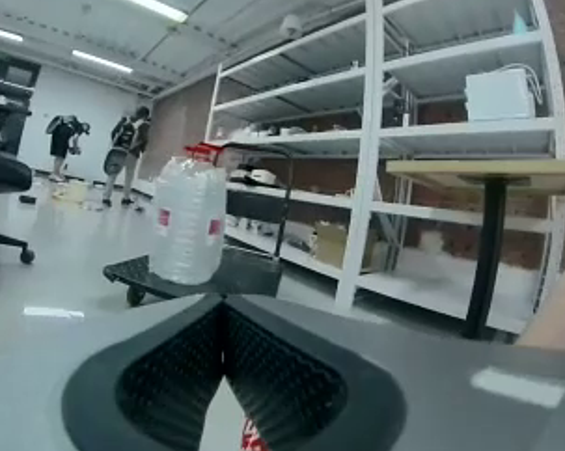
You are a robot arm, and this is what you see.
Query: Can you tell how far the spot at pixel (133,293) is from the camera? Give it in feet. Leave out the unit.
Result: 3.2
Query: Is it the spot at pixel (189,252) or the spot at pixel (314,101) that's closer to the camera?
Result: spot at pixel (189,252)
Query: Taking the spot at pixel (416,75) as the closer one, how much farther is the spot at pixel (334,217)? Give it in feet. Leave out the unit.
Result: 3.4
